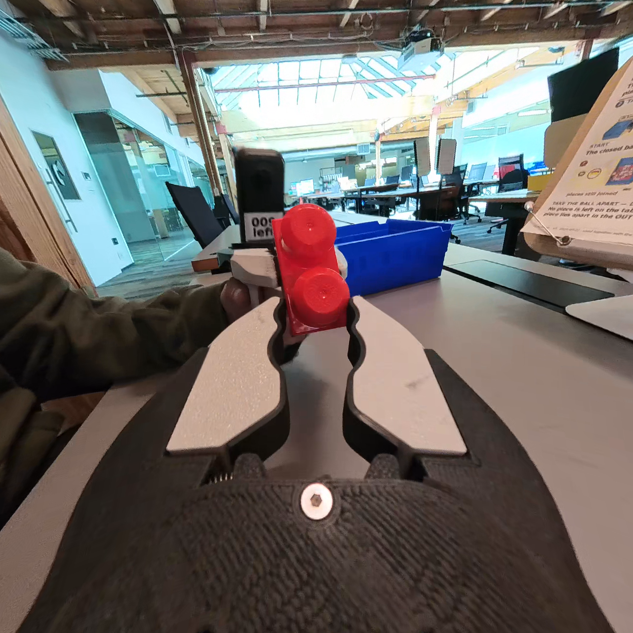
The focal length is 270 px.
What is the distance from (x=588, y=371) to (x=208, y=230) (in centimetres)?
142.8

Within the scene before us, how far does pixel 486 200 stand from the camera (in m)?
1.910

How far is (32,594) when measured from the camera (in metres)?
0.146

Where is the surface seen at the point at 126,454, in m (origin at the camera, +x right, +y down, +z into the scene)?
(-0.044, 0.032, 0.061)

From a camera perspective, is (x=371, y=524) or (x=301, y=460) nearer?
(x=371, y=524)

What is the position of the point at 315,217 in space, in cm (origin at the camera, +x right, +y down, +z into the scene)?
(0.0, -4.6, 12.4)

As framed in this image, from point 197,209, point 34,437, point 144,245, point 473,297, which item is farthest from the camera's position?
point 144,245

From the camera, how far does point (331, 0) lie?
391.2 centimetres

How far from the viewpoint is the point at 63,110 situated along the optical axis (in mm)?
3841

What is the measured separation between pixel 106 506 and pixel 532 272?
645 millimetres

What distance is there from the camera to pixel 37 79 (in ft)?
11.375

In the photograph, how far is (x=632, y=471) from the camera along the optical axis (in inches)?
6.69

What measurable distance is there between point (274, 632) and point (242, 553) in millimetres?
10

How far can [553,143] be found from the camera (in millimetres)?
1523

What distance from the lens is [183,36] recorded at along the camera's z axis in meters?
3.819

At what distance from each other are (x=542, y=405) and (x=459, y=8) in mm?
6008

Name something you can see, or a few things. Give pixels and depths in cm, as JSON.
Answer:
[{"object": "red plastic two-stud brick", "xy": [313, 274], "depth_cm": 11.9}, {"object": "grey desk", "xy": [479, 342], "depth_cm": 31.5}]
